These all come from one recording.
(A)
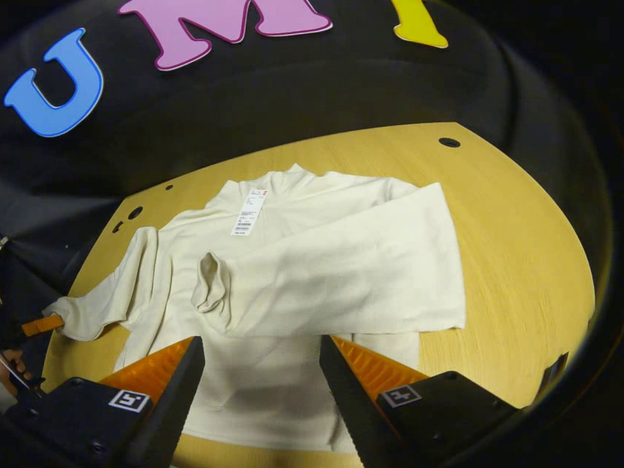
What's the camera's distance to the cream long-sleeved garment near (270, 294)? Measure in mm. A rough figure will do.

266 mm

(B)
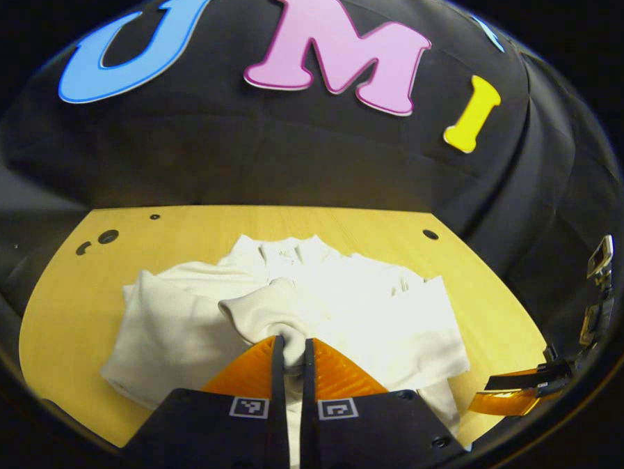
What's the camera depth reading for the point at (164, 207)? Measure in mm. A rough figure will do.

471 mm

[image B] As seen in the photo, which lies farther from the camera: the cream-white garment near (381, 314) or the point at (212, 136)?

the point at (212, 136)

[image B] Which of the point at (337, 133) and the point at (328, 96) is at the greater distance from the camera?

the point at (337, 133)

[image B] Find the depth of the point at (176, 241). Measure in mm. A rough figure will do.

380 mm

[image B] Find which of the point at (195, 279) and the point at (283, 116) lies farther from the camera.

the point at (283, 116)

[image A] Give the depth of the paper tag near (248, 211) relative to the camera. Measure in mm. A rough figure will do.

394 mm

